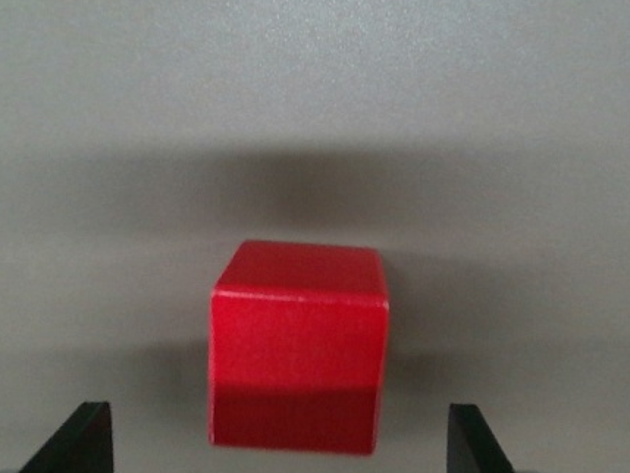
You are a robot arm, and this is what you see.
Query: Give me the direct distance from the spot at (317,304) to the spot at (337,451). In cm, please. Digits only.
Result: 4.4
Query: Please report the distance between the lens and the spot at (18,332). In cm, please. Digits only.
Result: 20.9
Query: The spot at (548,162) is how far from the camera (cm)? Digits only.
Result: 18.9
